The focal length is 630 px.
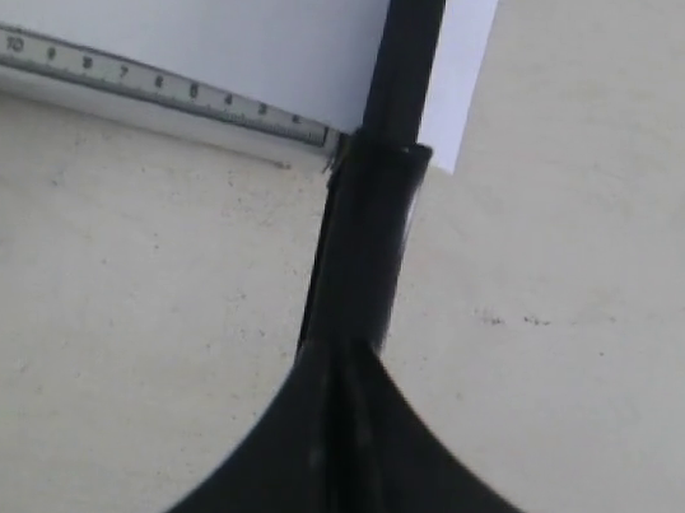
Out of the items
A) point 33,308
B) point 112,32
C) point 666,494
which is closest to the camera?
point 112,32

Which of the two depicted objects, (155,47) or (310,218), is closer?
(155,47)

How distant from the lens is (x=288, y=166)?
0.219 meters

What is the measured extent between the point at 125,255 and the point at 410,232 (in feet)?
0.324

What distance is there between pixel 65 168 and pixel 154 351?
0.069m

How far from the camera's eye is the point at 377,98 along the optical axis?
14.2 centimetres

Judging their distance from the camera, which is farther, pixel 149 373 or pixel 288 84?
pixel 149 373

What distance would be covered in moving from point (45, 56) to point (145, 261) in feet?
0.238

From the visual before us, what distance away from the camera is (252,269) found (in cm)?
21.8

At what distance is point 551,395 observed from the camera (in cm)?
22.8

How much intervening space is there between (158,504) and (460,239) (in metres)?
0.136

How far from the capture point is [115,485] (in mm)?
214

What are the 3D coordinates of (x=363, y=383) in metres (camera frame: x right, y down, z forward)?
(0.003, 0.020, 0.098)

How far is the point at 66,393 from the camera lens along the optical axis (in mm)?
212

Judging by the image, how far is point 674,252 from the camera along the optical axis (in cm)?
23.2

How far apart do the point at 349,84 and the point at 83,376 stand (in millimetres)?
130

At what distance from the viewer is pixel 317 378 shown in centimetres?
10.0

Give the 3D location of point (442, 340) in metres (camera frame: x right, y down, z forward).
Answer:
(0.035, 0.030, 0.224)

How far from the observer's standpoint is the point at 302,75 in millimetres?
180

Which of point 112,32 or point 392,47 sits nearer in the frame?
point 392,47

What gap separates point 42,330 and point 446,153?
14.4cm

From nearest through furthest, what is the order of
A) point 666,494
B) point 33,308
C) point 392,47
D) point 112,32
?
1. point 392,47
2. point 112,32
3. point 33,308
4. point 666,494

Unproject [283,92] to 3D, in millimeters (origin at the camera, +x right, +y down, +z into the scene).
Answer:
(-17, -48, 180)
